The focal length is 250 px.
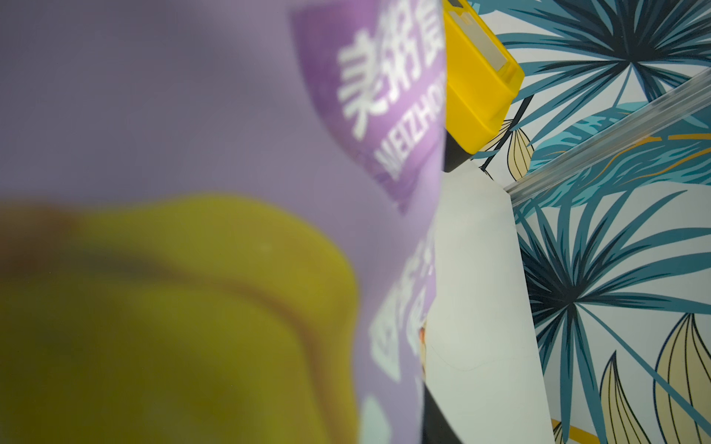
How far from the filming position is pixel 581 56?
43.0 cm

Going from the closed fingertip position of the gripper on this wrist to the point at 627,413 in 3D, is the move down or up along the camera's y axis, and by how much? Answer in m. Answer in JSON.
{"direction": "down", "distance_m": 0.182}

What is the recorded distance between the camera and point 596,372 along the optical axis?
361 mm

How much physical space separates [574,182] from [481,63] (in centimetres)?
49.0

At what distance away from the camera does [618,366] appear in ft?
1.130

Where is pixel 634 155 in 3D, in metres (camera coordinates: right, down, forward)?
(0.521, -0.106, 0.455)

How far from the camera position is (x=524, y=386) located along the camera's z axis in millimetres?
341

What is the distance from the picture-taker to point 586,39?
41.4 cm

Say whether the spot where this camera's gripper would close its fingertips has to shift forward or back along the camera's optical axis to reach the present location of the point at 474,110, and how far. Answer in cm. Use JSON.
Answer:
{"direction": "forward", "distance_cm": 12.3}

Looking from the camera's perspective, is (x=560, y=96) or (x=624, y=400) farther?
(x=560, y=96)

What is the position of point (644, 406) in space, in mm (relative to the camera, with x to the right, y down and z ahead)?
(367, 218, 311)

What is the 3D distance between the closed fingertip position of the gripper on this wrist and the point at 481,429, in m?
0.284

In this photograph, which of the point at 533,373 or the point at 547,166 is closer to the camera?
the point at 533,373

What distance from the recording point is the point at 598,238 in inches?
17.33

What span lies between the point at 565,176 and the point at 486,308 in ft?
1.255

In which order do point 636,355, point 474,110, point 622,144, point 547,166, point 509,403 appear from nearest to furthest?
point 474,110
point 509,403
point 636,355
point 622,144
point 547,166

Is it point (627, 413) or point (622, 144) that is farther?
point (622, 144)

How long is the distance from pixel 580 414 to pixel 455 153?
40.7 cm

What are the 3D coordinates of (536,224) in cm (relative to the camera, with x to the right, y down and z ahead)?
(42.0, 1.1, 55.8)

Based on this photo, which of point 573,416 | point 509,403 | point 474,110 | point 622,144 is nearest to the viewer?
point 474,110

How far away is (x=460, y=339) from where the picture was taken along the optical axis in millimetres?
316

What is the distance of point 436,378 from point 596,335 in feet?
0.999

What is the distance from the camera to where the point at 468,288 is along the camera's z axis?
368 millimetres

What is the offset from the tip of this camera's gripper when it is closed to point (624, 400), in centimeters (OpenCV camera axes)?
(35.9, 17.1, 23.1)

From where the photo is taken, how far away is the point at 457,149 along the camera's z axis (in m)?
0.237

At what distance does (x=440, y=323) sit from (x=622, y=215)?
1.296 ft

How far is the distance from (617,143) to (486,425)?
53.8 cm
